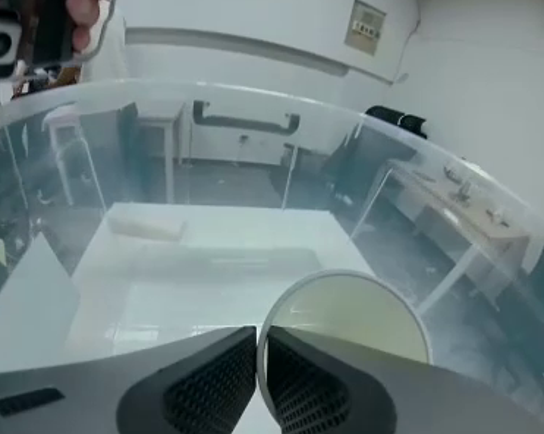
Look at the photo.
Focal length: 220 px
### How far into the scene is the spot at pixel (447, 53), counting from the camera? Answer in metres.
1.668 metres from the camera.

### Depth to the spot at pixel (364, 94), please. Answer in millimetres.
I'd estimate 2431 millimetres.

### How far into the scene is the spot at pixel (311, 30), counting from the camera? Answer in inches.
Estimated at 72.2 inches.

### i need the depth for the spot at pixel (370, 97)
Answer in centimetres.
Somewhere near 246.9 centimetres.

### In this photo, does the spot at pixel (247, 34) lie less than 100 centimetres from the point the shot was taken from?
No.

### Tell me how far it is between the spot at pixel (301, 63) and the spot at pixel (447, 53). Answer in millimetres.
Best guess: 1611 millimetres.

